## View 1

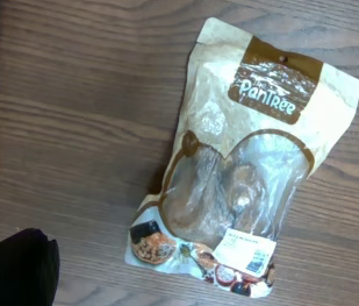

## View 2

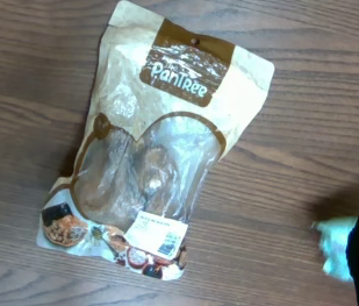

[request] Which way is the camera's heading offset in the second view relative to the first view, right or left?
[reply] right
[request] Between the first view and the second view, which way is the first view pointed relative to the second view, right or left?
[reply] left
